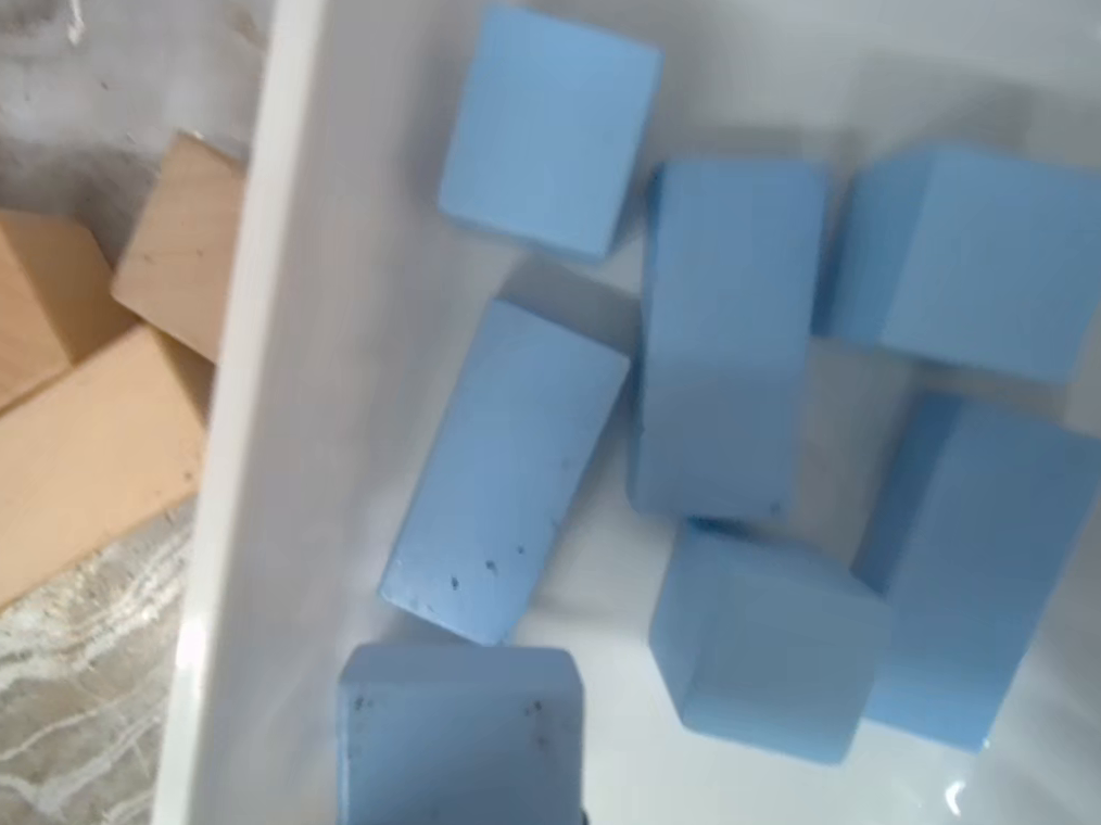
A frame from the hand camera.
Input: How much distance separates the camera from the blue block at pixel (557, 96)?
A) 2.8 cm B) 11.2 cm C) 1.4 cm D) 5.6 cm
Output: B
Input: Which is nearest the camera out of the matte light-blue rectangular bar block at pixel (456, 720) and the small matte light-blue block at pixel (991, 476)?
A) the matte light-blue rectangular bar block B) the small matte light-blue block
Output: A
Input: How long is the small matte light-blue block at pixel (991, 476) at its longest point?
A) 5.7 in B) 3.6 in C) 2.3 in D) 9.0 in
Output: C
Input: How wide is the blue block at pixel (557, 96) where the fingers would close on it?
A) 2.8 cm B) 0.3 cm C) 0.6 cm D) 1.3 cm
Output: A
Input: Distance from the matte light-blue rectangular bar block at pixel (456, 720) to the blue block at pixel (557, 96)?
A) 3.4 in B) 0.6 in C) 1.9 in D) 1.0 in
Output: A
